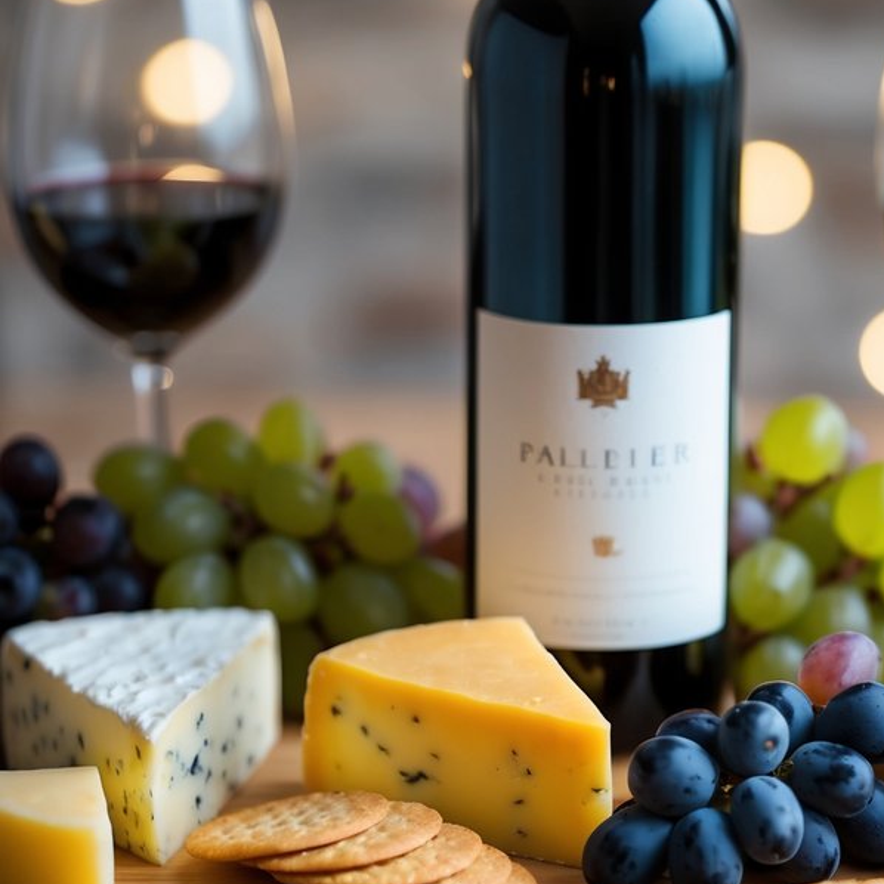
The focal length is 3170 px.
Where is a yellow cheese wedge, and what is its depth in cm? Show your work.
Pixel: (464, 731)
Opposite edges: (309, 677), (611, 785)
Size in pixels = √((611 - 309)² + (785 - 677)²) = 321 px
True size ≈ 7.6 cm
Distance from the camera = focal length × true size / size in pixels = 3170 × 7.6 / 321 = 75.1 cm
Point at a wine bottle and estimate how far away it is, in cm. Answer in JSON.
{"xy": [609, 231], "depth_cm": 76.0}
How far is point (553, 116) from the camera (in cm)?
75.7
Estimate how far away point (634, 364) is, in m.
0.762
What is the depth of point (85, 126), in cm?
86.4
